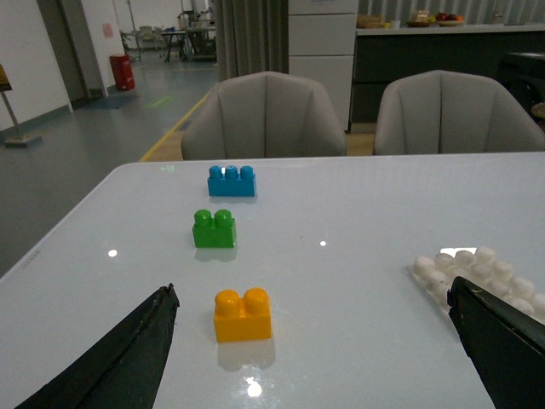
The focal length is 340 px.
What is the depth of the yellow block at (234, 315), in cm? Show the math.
True size ≈ 6.3 cm
Edges: (213, 317), (270, 312)
Apparent size = √((270 − 213)² + (317 − 312)²) = 57 px
Distance from the camera = focal length × true size ÷ apparent size = 340 × 6.3 ÷ 57 = 37.6 cm
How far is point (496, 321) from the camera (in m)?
0.080
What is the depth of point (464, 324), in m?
0.091
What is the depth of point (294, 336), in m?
0.394
